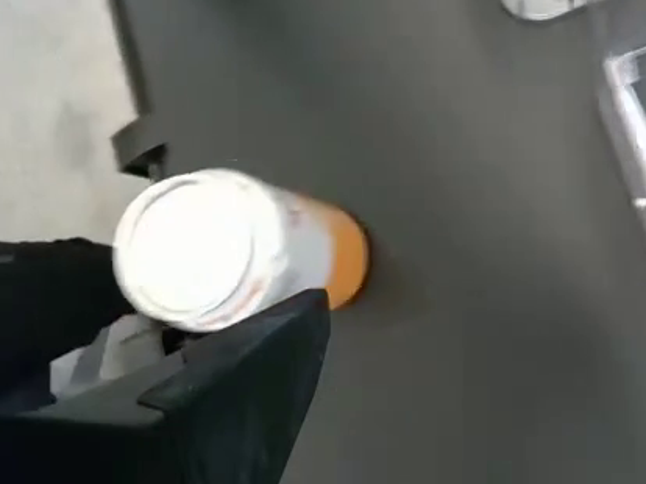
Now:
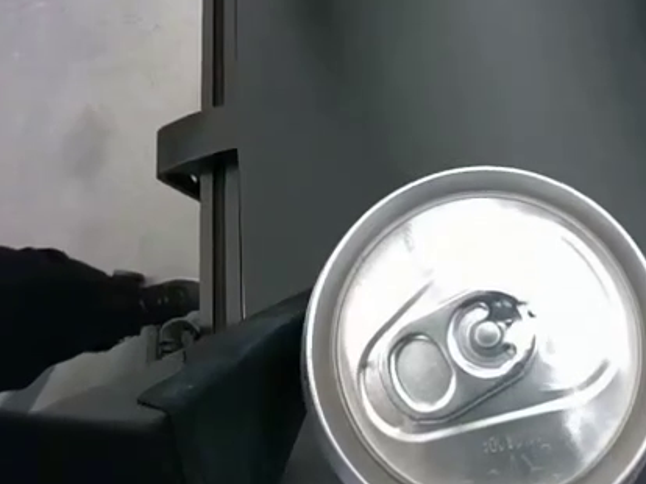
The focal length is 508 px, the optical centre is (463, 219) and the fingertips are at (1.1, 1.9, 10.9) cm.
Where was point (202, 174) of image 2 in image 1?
[149, 164]
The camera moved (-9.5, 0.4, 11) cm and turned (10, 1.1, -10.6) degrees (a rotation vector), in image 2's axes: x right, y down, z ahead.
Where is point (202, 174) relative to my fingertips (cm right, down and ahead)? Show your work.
Same point in image 1: (149, 164)
Lens distortion: small
With the camera's turn undone = (149, 164) rotated by (-10, -1.1, 10.6) degrees = (147, 195)
Shift in x = 147 - 202 = -55 px
Pixels from centre = 147 - 463 = -316 px
Depth = (focal length * move right - pixels from centre * move ahead) / shift = (508 * (-9.5) - (-316) * 11) / (-55) = (-4826 - (-3476)) / (-55) = -1350 / (-55) = 24.5 cm
Right of the camera = (x - centre x) * depth / focal length = (202 - 463) * 24.5 / 508 = -12.6 cm
Down from the camera = (y - centre y) * depth / focal length = (174 - 219) * 24.5 / 508 = -2.2 cm
From the fingertips = (right, down, depth) - fingertips = (-12.6, -2.2, 24.5) - (1.1, 1.9, 10.9) = (-13.7, -4.1, 13.6) cm
Between the fingers? no
